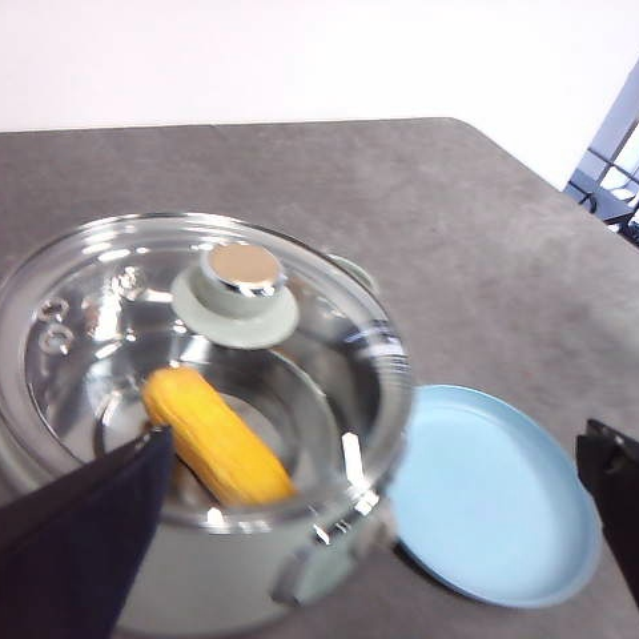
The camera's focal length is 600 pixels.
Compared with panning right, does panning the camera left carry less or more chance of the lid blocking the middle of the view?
More
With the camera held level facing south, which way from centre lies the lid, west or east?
East
